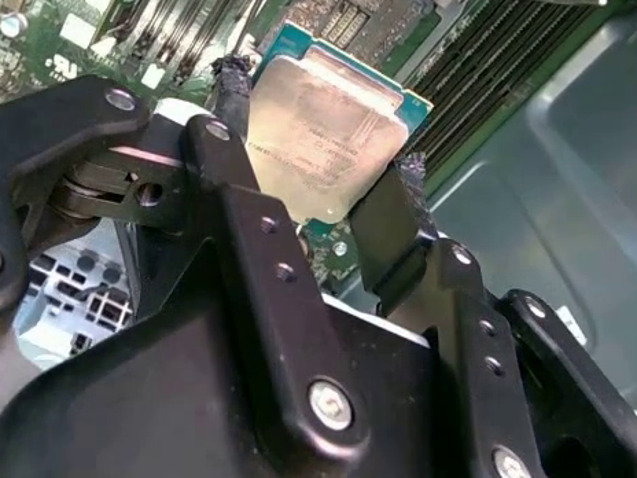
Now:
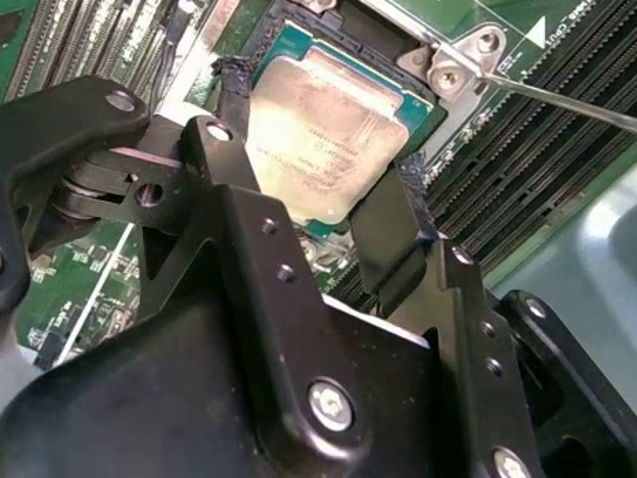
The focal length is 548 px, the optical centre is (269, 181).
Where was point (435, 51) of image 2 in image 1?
out of view
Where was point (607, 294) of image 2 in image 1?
[542, 143]
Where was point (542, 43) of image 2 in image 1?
out of view
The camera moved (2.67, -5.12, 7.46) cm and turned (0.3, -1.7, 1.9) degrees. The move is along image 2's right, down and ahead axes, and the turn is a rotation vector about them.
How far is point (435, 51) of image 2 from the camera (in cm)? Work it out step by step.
Match in image 1: out of view, so can't triangulate
Estimated depth ≈ 14.1 cm
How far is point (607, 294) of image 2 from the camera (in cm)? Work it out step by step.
Match in image 1: (542, 143)
Lens distortion: small
With the camera's turn undone = (542, 143) rotated by (-0.3, 1.7, -1.9) degrees = (561, 136)
Disparity in y = 136 - 294 = -158 px
Pixels from centre = 136 - 181 = -45 px
Depth = (focal length * move down - pixels from centre * move ahead) / disparity = (548 * (-5.12) - (-45) * 7.46) / (-158) = (-2805.76 - (-335.7)) / (-158) = -2470.06 / (-158) = 15.6 cm
